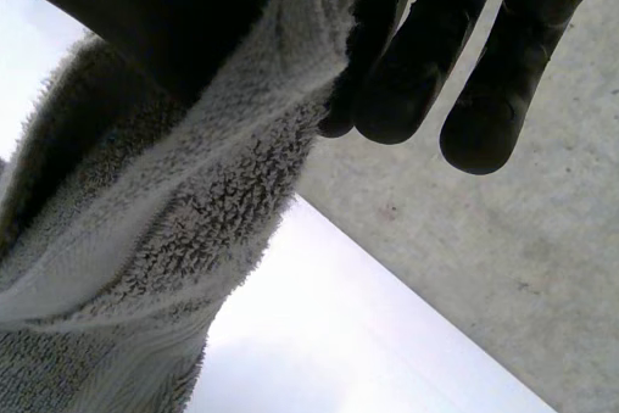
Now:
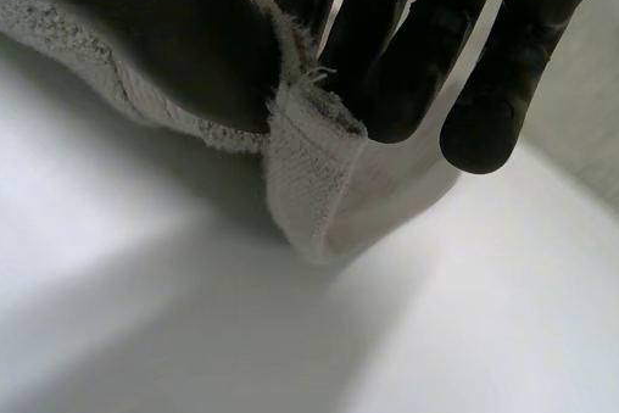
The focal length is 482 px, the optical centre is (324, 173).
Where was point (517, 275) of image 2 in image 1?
out of view
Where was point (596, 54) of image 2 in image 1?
[475, 233]
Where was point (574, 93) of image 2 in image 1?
[461, 262]
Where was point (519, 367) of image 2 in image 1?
out of view
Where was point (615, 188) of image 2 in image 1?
[499, 341]
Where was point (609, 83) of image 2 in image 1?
[487, 256]
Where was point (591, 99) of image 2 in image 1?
[474, 268]
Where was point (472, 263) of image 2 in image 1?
out of view
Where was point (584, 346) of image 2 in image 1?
out of view
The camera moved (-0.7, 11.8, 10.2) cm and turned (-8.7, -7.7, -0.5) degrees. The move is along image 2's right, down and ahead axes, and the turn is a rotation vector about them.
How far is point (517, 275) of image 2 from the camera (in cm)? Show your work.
Match in image 1: out of view, so can't triangulate
Estimated depth ≈ 38.5 cm
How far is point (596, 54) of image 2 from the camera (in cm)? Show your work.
Match in image 1: (475, 233)
Lens distortion: small
Corrected for the turn = (475, 233) rotated by (8.7, 7.7, 0.5) degrees = (548, 162)
Parallax in y = 162 - 54 = 108 px
Pixels from centre = 162 - 173 = -11 px
Depth = (focal length × move down - pixels from centre × move ahead) / parallax = (482 × 11.8 - (-11) × 10.2) / 108 = (5687.6 - (-112.2)) / 108 = 5799.8 / 108 = 53.7 cm
